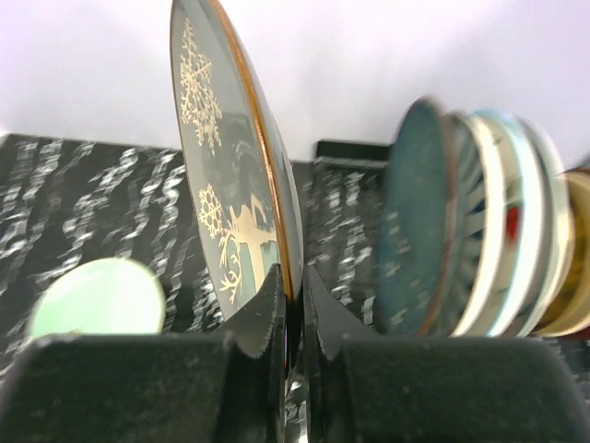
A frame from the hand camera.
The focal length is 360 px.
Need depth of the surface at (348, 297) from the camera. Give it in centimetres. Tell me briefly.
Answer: About 59.4 centimeters from the camera.
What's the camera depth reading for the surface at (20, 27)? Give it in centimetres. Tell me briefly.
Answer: I'd say 51.9 centimeters.
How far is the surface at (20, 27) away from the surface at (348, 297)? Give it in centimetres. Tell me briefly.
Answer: It comes to 63.7 centimeters.
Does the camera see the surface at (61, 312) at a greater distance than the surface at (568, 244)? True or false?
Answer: true
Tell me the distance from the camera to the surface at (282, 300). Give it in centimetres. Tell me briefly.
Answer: Looks like 11.2 centimeters.
